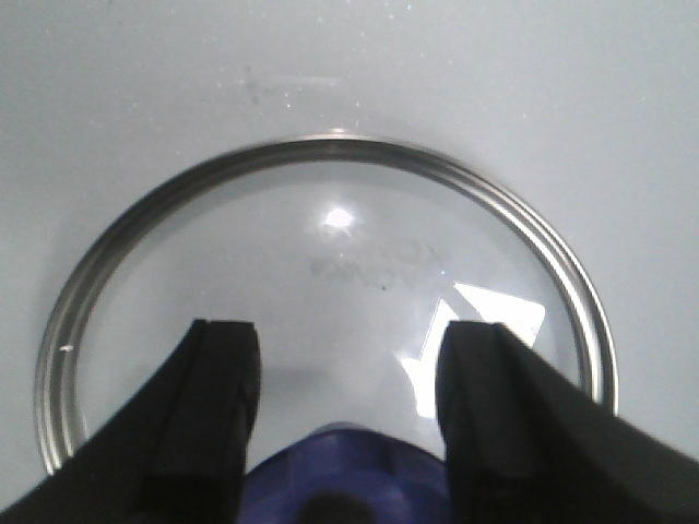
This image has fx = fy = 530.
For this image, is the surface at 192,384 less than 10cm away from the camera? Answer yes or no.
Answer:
Yes
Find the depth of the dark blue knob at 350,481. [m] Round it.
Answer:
0.12m
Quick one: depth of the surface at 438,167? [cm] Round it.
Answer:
16cm
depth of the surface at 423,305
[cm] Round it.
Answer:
17cm
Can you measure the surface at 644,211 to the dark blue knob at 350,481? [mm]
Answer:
121mm
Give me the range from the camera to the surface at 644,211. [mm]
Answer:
168mm
